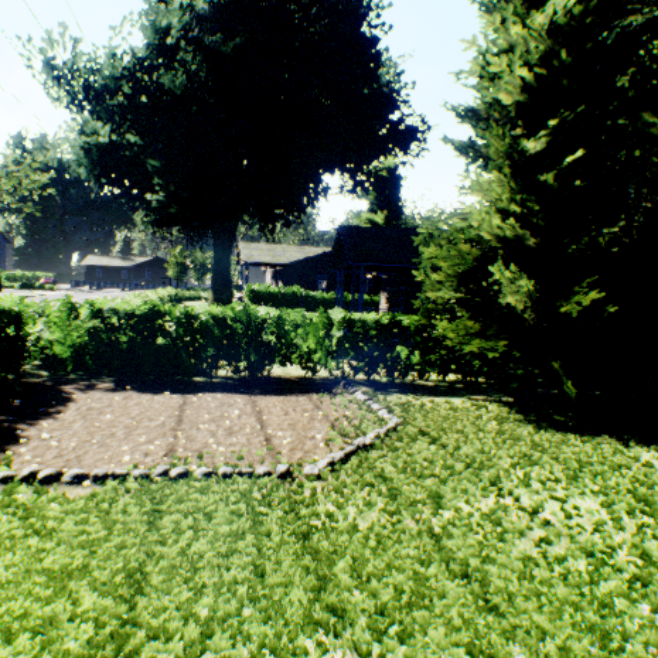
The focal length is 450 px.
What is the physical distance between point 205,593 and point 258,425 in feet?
13.8

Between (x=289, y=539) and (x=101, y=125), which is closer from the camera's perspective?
(x=289, y=539)

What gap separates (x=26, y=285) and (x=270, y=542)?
66543mm

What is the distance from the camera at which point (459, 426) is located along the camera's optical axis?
333 inches

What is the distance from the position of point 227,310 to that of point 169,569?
779cm

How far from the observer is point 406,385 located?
39.5 ft

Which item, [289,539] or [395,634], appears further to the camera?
[289,539]

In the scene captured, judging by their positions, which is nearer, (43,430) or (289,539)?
(289,539)

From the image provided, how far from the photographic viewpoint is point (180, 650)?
291cm

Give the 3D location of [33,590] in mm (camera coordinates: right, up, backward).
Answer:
(-2225, -1965, -3241)

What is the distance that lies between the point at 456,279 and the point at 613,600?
24.3ft

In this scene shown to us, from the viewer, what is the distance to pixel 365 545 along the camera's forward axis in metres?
4.37

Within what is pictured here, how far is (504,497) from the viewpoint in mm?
5762

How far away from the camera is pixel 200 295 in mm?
50360

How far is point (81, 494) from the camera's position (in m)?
4.83

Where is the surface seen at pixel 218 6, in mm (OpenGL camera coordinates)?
(-4625, 13399, -17982)

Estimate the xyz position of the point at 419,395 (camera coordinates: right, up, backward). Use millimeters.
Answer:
(2040, -1536, -10875)

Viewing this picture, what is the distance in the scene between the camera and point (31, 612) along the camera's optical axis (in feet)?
9.97

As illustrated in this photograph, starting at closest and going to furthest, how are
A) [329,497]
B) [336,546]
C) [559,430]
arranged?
1. [336,546]
2. [329,497]
3. [559,430]

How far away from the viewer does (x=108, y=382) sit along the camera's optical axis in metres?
9.90

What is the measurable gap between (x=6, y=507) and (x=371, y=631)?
370 centimetres

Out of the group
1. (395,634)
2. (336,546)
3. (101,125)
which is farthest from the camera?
(101,125)

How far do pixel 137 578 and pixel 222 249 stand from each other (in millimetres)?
28305
